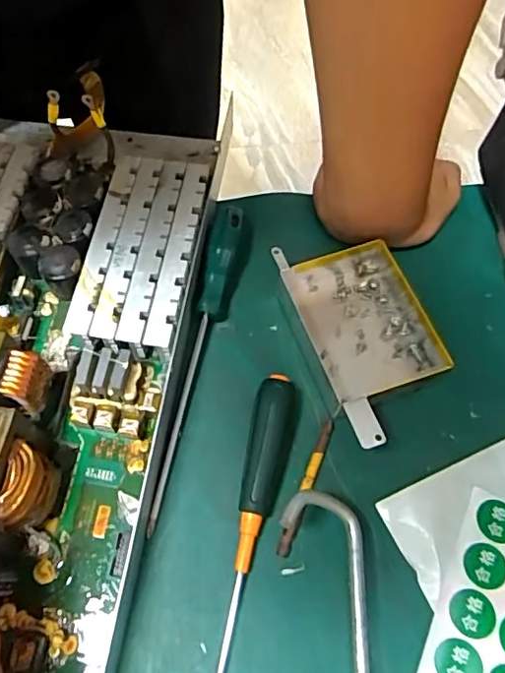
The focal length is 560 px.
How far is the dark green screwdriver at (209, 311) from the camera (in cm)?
37.5
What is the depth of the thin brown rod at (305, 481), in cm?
34.3
